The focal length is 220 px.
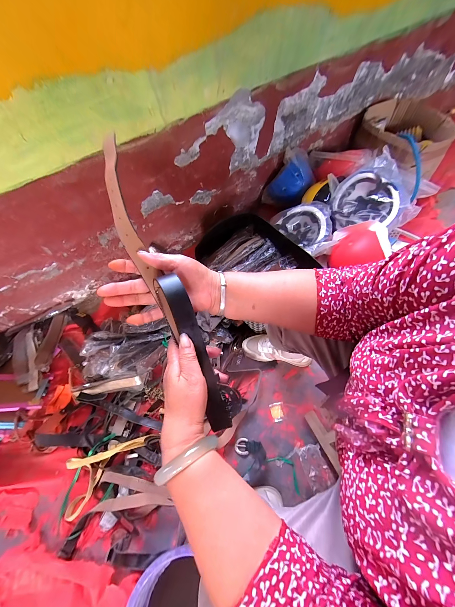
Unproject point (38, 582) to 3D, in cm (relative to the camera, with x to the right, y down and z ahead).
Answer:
(-50.9, 75.0, 60.0)

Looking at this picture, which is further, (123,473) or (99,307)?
(99,307)

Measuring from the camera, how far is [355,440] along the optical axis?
25.5 centimetres

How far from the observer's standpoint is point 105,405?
756 millimetres

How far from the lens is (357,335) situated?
1.062 ft

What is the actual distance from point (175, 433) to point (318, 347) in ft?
0.971

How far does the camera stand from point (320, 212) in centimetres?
89.8

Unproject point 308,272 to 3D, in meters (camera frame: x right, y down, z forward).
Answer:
(0.124, -0.048, 0.343)

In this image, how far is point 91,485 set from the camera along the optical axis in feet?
2.210

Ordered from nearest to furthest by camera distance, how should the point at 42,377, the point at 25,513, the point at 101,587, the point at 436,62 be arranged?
1. the point at 101,587
2. the point at 25,513
3. the point at 42,377
4. the point at 436,62

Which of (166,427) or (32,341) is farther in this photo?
(32,341)

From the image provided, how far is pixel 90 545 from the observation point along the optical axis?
24.46 inches

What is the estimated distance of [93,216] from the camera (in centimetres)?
78.1

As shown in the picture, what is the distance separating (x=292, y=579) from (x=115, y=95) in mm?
955

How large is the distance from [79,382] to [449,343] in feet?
3.320

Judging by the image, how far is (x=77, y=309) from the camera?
1006mm

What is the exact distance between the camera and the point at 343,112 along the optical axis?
1.030 m

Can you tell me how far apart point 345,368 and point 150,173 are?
835mm

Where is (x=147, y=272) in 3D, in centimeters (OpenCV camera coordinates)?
(-11.3, -4.4, 31.7)

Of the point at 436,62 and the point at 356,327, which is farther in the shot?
the point at 436,62

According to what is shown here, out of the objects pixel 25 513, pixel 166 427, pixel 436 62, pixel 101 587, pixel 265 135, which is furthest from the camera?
pixel 436 62

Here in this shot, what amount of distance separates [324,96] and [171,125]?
0.682 meters

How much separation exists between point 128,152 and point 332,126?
95.4cm
